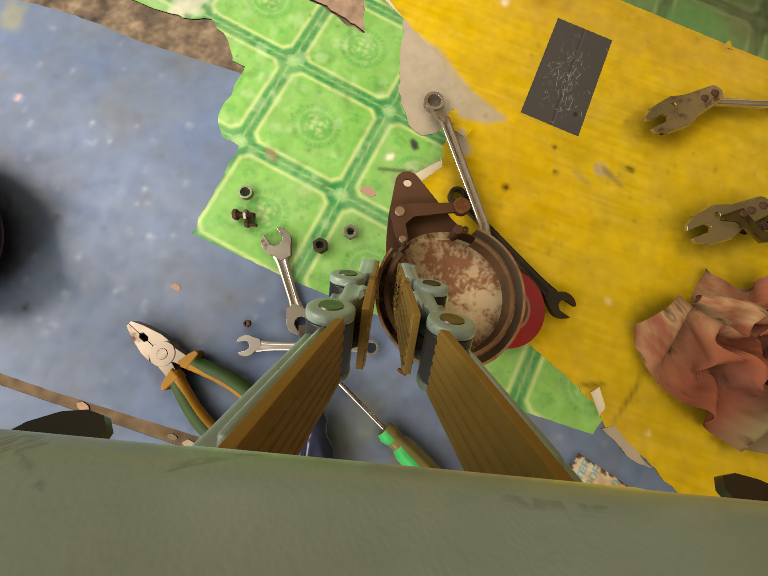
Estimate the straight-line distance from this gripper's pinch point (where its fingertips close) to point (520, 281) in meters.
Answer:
0.102

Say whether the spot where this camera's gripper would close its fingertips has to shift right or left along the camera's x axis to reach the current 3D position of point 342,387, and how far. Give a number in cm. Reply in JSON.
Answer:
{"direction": "left", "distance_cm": 4.2}

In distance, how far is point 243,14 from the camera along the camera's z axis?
360mm

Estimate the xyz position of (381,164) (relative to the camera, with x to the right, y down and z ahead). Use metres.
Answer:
(-0.003, -0.142, 0.339)

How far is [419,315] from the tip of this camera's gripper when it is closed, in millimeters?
72

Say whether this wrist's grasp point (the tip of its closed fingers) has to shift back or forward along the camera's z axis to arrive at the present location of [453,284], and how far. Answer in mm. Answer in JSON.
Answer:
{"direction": "forward", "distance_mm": 40}

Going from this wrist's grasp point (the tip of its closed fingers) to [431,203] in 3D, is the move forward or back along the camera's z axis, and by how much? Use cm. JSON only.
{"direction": "forward", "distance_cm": 3.3}

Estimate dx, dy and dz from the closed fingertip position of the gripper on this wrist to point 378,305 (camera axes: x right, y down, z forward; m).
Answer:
(-0.006, 0.010, 0.010)

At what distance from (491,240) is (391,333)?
0.104m

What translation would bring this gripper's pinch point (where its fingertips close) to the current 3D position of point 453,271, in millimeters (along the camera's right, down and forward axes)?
(55, -16, 40)

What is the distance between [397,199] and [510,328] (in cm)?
13.5

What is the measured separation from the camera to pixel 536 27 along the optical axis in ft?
1.240

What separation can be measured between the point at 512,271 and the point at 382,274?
0.327 ft

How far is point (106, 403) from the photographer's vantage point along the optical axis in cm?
28.8

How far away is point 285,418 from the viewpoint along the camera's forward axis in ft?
0.248

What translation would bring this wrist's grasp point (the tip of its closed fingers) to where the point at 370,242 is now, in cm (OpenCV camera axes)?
(-1.7, -5.3, 12.5)

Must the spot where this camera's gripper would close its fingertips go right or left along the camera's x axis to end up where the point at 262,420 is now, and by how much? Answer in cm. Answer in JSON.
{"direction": "left", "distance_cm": 2.9}

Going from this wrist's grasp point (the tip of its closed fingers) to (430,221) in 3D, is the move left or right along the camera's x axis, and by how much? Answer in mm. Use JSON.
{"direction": "right", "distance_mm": 37}

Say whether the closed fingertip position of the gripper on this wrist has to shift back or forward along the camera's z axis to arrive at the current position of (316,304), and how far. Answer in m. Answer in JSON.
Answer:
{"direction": "back", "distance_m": 0.076}

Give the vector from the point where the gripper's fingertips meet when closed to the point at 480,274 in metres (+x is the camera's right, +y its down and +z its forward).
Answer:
(0.076, -0.014, 0.038)
